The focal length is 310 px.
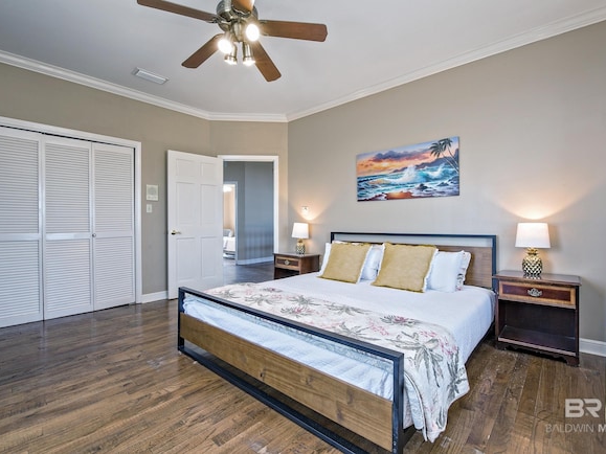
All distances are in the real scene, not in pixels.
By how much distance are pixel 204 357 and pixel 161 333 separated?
0.90 metres

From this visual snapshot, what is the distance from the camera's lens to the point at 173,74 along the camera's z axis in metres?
3.84

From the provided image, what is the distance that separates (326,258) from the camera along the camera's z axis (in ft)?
12.4

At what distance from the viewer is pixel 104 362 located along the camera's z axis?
260 centimetres

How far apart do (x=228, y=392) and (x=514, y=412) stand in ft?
5.84

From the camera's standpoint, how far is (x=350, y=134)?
14.3 feet

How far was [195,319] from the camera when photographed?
8.54 feet

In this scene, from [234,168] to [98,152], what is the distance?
177 inches

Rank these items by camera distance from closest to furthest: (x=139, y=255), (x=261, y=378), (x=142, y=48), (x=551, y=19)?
1. (x=261, y=378)
2. (x=551, y=19)
3. (x=142, y=48)
4. (x=139, y=255)

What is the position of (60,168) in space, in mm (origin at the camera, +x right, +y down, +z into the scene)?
(-2883, -692, 3838)

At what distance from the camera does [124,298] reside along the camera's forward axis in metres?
4.37

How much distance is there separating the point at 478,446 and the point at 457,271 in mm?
1584

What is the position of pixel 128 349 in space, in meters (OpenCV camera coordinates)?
(-1.55, 1.10, 2.85)

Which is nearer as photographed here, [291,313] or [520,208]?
[291,313]

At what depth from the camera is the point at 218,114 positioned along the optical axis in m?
5.20

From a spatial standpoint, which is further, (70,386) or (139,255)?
(139,255)

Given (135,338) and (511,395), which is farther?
(135,338)

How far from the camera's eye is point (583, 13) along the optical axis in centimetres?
257

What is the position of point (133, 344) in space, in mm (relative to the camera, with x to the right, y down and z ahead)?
(-1566, 1092, 2964)

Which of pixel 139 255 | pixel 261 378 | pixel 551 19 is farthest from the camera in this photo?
pixel 139 255

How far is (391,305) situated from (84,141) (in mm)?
4135

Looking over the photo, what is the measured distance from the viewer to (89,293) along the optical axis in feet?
13.4

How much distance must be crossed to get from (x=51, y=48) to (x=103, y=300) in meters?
2.92
